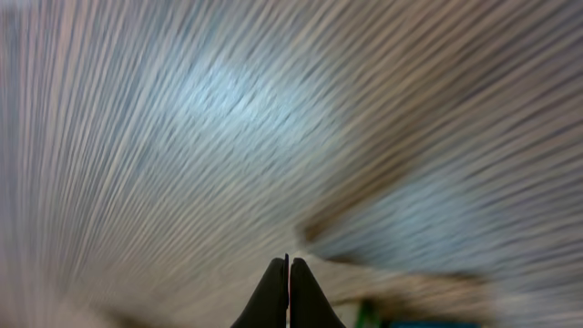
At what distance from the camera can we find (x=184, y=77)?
8.1cm

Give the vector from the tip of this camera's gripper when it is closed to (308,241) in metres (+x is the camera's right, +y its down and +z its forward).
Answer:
(0.007, -0.008, 0.005)

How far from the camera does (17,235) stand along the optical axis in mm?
198

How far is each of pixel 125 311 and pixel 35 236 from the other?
7.7cm

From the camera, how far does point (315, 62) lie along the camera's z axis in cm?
6.6

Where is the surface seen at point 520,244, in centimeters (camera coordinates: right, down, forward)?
(5.8, 2.0, 7.3)

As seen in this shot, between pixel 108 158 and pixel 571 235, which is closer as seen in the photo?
pixel 571 235

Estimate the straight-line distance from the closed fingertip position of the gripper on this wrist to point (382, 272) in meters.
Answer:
0.03

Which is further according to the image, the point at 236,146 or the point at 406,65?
the point at 236,146

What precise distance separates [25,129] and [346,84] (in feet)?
0.45

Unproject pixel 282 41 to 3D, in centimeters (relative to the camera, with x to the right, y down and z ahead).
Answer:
(-0.1, -2.7, 6.6)

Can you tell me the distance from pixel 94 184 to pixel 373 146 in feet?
0.39

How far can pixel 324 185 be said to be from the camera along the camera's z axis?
84 millimetres

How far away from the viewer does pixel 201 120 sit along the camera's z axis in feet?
0.28

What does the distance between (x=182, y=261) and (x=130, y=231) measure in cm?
2.9

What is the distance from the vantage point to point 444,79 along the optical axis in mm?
59

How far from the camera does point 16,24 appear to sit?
0.09 metres

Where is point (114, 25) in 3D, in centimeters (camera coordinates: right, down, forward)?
(-4.7, -3.7, 7.9)

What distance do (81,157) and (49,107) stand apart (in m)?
0.02

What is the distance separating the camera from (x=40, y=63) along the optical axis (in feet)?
0.32

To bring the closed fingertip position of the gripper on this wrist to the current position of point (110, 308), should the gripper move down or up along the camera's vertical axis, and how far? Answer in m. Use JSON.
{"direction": "down", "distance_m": 0.072}

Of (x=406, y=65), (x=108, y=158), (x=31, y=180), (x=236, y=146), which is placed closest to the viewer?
(x=406, y=65)

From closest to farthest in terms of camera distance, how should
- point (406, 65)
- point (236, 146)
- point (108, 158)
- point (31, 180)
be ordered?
point (406, 65) → point (236, 146) → point (108, 158) → point (31, 180)

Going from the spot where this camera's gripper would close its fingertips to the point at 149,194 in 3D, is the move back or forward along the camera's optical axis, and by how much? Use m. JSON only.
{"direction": "forward", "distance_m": 0.022}

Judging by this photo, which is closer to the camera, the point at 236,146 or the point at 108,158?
the point at 236,146

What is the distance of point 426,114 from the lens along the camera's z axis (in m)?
0.06

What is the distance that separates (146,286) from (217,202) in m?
0.10
